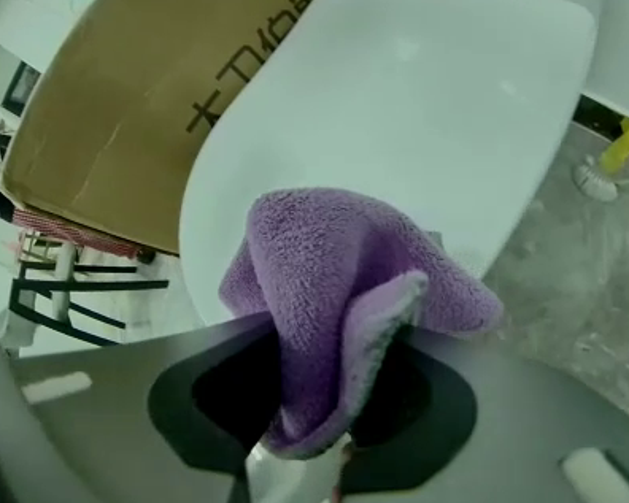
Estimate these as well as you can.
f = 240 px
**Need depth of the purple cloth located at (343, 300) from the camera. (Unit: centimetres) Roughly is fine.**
9

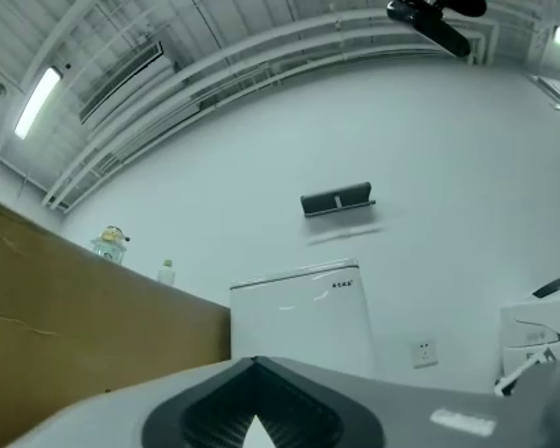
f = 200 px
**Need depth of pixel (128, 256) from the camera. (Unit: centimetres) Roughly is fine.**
116

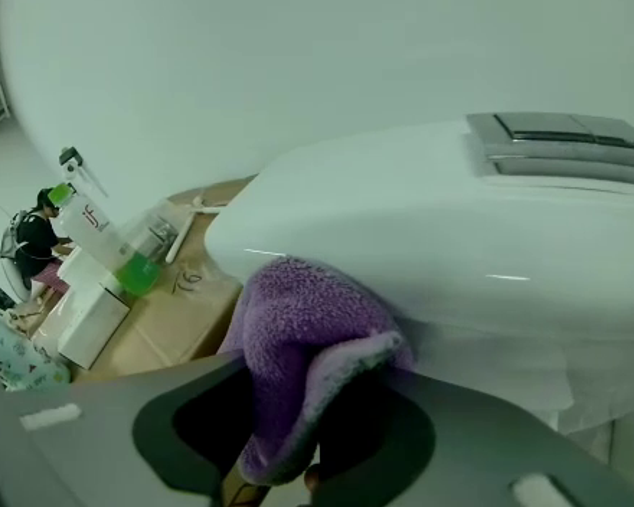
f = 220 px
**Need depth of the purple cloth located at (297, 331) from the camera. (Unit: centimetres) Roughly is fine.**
8

